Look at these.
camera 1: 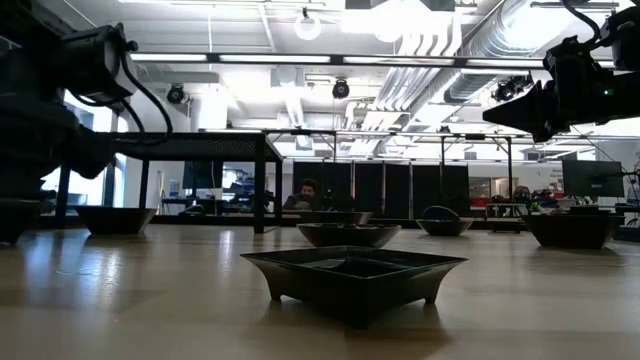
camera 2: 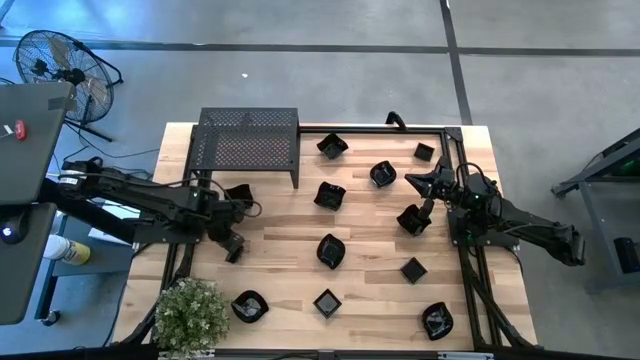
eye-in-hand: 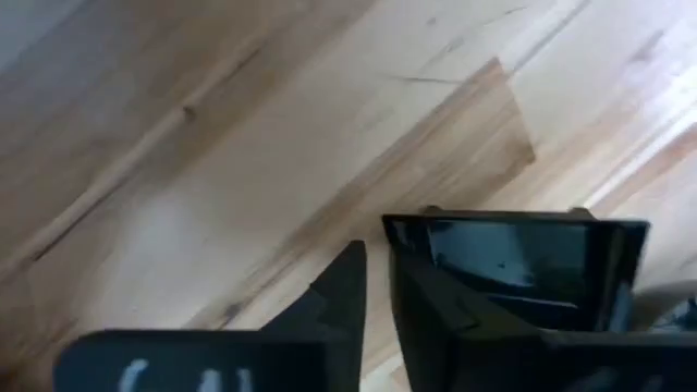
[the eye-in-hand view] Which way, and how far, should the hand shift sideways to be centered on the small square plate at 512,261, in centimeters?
3.6 centimetres to the right

